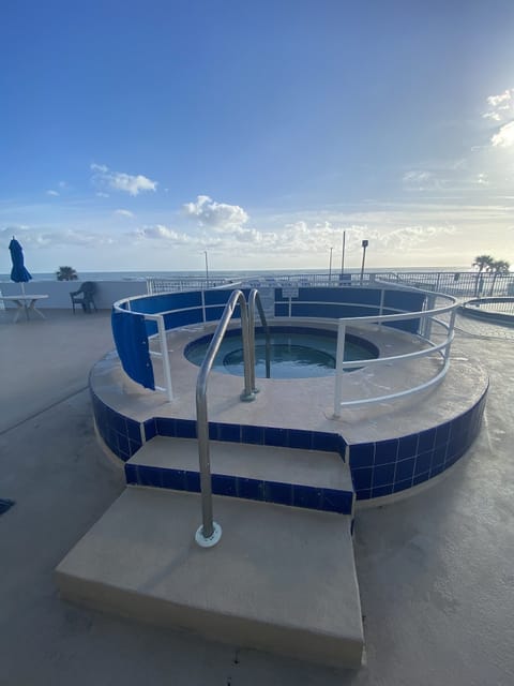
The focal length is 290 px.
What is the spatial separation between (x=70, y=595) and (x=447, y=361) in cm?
396

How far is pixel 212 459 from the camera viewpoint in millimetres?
2236

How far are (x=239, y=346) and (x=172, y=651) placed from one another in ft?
15.9

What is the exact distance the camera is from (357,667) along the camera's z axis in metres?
1.30

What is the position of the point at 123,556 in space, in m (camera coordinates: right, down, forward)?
(-0.76, 1.22, 1.66)

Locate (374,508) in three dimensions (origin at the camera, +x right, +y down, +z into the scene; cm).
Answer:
(90, 127, 224)

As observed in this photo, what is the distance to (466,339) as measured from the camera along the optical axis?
22.8 ft

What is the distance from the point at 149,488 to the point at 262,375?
2621 mm

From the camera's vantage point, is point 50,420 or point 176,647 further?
point 50,420

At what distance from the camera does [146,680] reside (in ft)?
4.13

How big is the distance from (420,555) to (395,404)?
1295 mm

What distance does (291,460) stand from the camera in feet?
7.32

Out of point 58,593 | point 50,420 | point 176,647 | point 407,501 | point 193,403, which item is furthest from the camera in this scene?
point 50,420

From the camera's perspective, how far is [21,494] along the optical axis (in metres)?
2.40

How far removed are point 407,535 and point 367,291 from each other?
5.65 metres

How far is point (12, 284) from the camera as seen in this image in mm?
11664

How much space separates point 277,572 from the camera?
1558 mm

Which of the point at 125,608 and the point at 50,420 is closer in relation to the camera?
the point at 125,608

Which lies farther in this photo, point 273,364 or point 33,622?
point 273,364

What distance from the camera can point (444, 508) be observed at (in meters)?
2.20

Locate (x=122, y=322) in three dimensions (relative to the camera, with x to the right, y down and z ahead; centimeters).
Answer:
(-132, -20, 285)

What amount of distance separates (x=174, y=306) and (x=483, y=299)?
970 cm

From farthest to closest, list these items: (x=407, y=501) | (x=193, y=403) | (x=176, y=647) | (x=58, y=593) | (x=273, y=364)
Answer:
(x=273, y=364)
(x=193, y=403)
(x=407, y=501)
(x=58, y=593)
(x=176, y=647)
